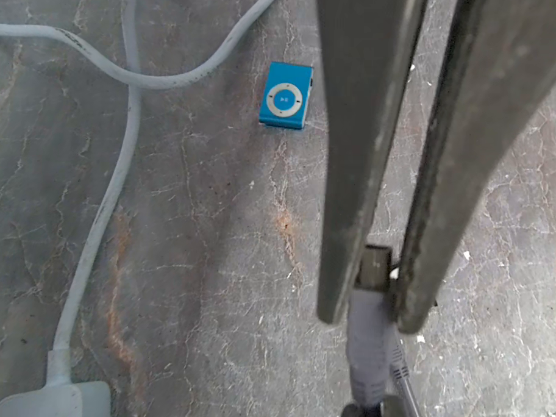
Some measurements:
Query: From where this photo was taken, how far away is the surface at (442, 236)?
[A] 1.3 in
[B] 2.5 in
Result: [B] 2.5 in
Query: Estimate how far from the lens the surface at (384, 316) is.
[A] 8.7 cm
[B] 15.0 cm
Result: [A] 8.7 cm
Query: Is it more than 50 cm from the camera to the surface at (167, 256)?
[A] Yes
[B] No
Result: [B] No
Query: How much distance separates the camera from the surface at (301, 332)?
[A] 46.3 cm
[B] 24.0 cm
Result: [B] 24.0 cm
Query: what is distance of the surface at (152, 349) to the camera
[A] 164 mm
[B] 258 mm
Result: [B] 258 mm
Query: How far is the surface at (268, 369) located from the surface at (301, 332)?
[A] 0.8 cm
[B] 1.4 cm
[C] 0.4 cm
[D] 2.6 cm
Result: [D] 2.6 cm
